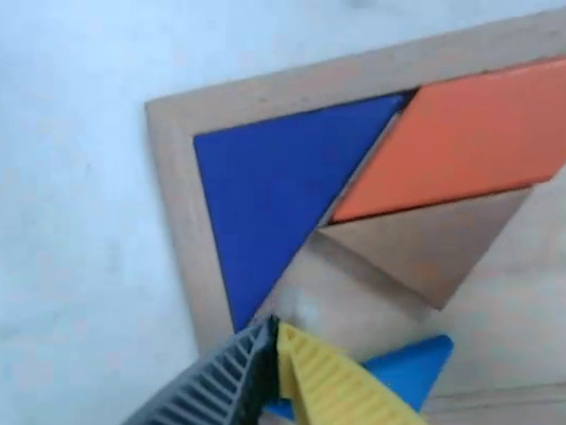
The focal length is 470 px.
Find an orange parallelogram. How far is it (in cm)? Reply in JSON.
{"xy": [492, 126], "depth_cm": 10.0}
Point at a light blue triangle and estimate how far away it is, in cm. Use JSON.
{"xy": [419, 365], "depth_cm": 11.2}
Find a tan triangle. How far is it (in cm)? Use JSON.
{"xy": [431, 245], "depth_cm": 10.8}
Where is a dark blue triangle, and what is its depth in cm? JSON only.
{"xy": [272, 193], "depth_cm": 10.7}
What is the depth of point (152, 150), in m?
0.115
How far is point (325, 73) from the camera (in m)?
0.102
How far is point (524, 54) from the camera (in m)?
0.098
